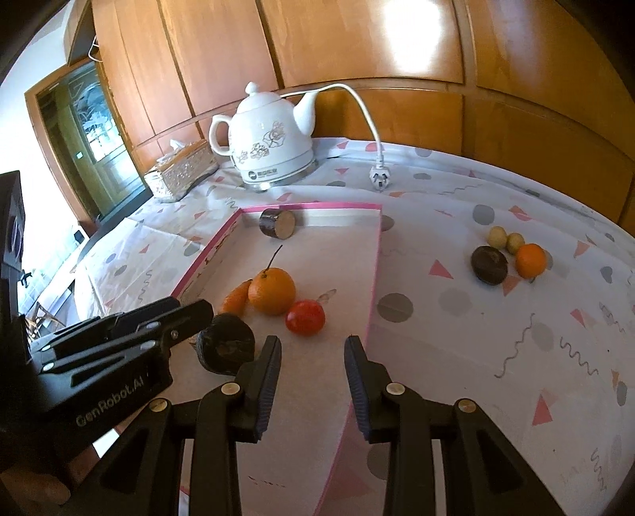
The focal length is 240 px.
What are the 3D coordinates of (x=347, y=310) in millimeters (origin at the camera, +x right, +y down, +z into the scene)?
(30, 28, 202)

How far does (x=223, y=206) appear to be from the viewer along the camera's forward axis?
0.385 m

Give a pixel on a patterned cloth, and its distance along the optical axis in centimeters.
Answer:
(516, 337), 15.1 centimeters

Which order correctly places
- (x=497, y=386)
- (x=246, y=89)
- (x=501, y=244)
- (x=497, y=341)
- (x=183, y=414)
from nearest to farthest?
1. (x=183, y=414)
2. (x=497, y=386)
3. (x=497, y=341)
4. (x=501, y=244)
5. (x=246, y=89)

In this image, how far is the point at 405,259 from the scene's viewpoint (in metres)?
0.231

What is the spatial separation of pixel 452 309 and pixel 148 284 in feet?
1.232

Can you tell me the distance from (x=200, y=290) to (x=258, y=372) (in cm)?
19.6

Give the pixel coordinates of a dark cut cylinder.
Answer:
[278, 224]

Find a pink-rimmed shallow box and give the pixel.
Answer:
[375, 254]

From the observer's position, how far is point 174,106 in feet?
1.991

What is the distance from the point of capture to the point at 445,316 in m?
0.182

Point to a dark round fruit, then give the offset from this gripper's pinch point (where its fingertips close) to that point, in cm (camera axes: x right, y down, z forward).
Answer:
[226,342], offset (-6.4, 1.2, 3.9)

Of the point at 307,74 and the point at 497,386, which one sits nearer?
the point at 497,386

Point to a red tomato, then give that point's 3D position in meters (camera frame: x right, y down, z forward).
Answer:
(304, 316), at (-0.005, 0.030, 0.179)

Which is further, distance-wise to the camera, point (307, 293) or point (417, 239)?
point (417, 239)

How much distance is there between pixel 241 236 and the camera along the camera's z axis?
31.1 centimetres

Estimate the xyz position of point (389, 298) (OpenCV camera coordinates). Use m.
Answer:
(0.067, 0.019, 0.204)

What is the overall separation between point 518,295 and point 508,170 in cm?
27.8

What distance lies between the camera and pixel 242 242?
301 millimetres

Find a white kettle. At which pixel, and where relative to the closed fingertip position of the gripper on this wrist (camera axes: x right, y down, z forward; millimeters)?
[274, 143], offset (-62, -253, 222)

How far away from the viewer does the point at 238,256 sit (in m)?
0.284

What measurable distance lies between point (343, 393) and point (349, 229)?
0.595ft

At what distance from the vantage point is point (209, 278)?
266 millimetres
